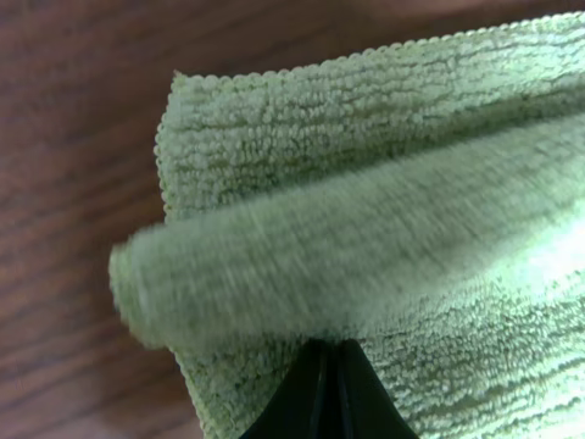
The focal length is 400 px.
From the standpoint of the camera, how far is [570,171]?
0.280 ft

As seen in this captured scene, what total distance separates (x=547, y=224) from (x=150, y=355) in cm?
9.8

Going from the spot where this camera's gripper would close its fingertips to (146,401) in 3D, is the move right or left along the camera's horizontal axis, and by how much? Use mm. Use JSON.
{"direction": "left", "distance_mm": 43}

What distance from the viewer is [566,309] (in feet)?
0.315

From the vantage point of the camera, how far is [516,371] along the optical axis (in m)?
0.096

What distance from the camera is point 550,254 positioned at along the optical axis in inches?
3.54

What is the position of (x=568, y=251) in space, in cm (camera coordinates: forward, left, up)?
(9.0, -6.8, -0.8)

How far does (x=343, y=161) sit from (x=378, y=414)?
5.3 centimetres

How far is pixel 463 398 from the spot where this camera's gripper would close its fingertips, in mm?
37

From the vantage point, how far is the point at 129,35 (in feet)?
0.295

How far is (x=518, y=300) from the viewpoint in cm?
9.4

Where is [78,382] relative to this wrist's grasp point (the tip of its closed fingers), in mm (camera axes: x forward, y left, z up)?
(1, 58, -4)

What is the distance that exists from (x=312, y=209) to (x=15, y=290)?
6.9 centimetres

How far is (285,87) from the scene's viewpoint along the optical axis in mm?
89

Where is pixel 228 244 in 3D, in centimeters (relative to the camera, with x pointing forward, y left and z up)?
(8.5, 1.3, -0.5)

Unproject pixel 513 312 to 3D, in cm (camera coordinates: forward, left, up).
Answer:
(9.5, -5.6, -2.4)

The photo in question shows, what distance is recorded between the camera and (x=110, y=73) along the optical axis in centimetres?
9.0

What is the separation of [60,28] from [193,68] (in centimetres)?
2.8

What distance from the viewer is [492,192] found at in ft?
0.280

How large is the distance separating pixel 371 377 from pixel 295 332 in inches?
0.87

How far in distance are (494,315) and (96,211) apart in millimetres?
97
